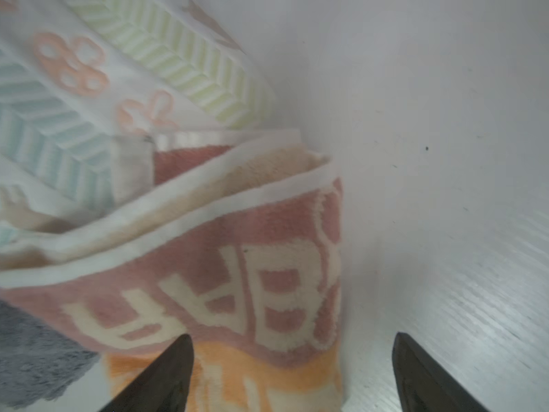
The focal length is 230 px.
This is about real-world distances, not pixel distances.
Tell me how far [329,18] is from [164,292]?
0.549 ft

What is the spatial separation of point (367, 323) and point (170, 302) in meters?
0.101

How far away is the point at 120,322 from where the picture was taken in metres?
0.104

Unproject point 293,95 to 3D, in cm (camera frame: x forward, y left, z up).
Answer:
(14.5, -1.2, 6.4)

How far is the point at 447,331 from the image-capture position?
0.371 ft

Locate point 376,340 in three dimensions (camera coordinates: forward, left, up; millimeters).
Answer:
(122, -53, -65)

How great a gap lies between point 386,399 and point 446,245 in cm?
7.9

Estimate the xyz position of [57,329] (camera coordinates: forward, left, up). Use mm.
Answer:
(102, 100, -53)

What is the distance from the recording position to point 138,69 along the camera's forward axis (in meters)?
0.117

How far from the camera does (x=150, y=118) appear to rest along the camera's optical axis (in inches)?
4.64

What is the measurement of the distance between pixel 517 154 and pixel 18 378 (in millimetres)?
305

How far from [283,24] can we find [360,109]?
73 millimetres

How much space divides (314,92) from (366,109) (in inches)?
1.27

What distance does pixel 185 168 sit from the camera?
4.35 inches

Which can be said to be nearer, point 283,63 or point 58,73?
point 58,73

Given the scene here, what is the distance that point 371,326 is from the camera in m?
0.123

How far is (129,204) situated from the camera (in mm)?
100

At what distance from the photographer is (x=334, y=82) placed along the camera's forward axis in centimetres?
13.7

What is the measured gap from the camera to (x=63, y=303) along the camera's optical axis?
0.099 metres

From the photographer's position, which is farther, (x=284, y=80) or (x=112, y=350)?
(x=284, y=80)
